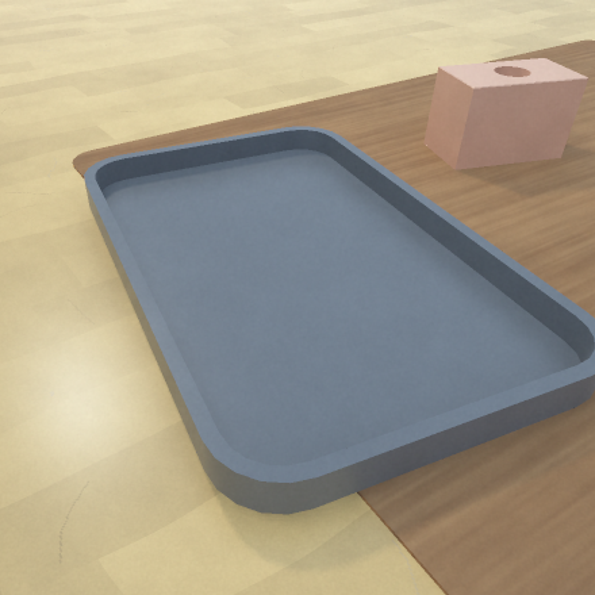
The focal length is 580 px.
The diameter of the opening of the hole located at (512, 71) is 0.8 inches.
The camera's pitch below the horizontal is 37°.
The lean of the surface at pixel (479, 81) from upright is 88°.
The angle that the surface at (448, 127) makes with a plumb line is 0°.
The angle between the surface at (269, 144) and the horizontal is 90°.
